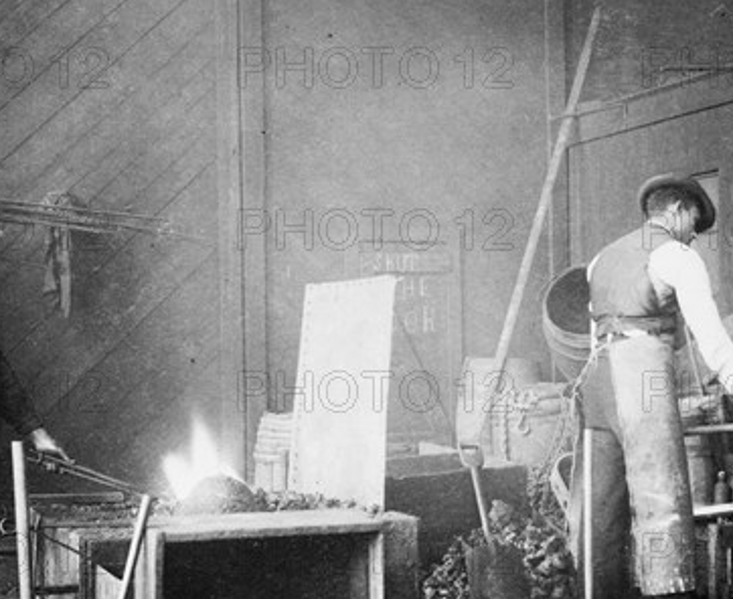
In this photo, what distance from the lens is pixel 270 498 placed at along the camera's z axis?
5173mm

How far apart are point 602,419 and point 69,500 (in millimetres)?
2900

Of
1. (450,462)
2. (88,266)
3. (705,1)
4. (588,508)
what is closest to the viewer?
(588,508)

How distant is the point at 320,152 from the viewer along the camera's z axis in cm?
1044

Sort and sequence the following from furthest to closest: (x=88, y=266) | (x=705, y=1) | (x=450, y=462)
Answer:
1. (x=705, y=1)
2. (x=88, y=266)
3. (x=450, y=462)

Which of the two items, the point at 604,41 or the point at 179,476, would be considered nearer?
the point at 179,476

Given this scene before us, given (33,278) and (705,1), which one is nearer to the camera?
(33,278)

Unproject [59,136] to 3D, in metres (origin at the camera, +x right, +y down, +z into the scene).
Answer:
(-2.61, -1.38, 9.75)

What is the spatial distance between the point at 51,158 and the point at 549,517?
5218 mm

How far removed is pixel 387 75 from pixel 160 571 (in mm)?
7337

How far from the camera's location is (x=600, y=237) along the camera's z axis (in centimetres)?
1092

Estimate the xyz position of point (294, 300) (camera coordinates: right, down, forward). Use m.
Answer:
(-0.66, 0.01, 10.26)

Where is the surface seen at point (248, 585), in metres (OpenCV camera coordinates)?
(-0.53, 1.27, 4.87)

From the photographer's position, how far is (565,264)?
1124 centimetres

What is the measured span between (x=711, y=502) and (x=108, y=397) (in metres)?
5.26

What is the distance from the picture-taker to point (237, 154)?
33.3 feet

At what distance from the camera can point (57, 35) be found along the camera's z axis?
983 centimetres

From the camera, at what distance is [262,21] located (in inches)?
406

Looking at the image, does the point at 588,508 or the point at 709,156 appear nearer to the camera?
the point at 588,508

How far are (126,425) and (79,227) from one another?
1.81 metres

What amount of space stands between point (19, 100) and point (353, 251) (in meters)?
3.15

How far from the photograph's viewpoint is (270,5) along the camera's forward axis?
10.4 meters

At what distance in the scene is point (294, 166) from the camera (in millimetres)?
10342
